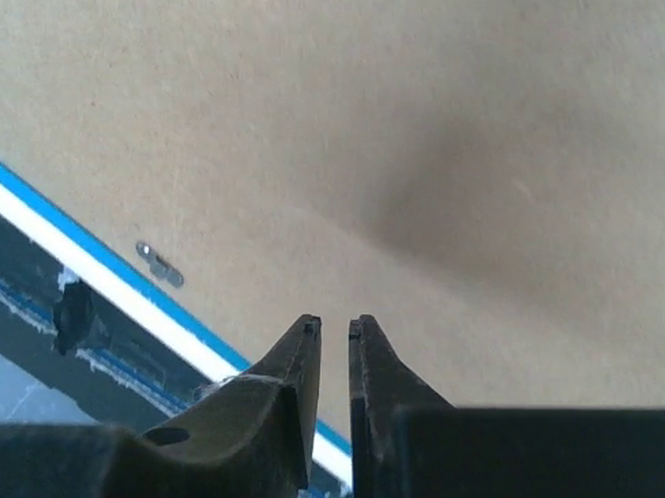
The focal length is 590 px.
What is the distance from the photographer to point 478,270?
168 millimetres

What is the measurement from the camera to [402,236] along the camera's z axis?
0.173 meters

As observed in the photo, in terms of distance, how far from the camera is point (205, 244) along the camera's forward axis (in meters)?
0.211

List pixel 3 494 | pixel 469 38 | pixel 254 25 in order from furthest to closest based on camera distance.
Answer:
pixel 254 25 > pixel 469 38 > pixel 3 494

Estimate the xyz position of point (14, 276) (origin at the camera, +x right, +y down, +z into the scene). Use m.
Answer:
(-0.159, 0.014, 0.303)

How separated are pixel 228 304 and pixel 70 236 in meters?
0.070

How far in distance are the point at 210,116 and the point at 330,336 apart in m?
0.083

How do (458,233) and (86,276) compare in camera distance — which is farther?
(86,276)

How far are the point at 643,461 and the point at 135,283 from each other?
0.737ft

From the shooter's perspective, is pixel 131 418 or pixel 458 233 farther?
pixel 131 418

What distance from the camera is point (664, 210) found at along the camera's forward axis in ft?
0.454

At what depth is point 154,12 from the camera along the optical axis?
0.572ft

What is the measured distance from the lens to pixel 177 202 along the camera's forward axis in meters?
0.207

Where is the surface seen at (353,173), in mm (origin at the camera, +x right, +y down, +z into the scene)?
(6, -22, 171)

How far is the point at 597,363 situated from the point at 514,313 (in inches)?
1.09

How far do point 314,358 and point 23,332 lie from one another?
0.808ft

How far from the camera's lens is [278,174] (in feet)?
0.598

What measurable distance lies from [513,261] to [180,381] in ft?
0.592

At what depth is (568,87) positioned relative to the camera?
5.30 inches

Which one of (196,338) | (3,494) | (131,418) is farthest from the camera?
(131,418)

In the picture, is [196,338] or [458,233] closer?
[458,233]

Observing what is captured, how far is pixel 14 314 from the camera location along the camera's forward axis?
313 millimetres

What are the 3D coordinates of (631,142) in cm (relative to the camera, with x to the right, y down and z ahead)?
(7.0, -2.5, 13.5)
